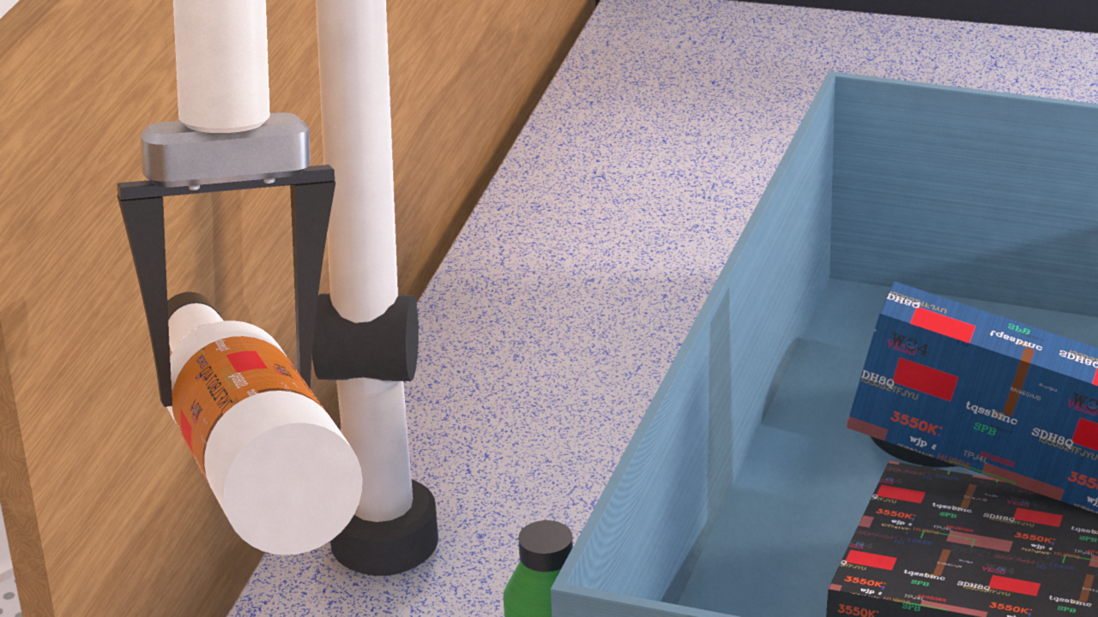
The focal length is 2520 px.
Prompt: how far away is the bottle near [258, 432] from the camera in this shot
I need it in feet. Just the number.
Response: 3.5

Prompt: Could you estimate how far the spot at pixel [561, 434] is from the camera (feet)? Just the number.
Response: 5.6

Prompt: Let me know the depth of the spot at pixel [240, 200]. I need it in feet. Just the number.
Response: 5.0

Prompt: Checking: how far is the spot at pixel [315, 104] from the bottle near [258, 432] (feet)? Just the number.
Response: 2.0

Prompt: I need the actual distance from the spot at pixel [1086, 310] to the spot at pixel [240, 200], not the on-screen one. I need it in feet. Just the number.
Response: 2.1

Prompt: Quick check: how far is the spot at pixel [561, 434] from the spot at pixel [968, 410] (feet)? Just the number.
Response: 1.1

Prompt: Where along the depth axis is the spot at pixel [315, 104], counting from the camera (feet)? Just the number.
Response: 5.4

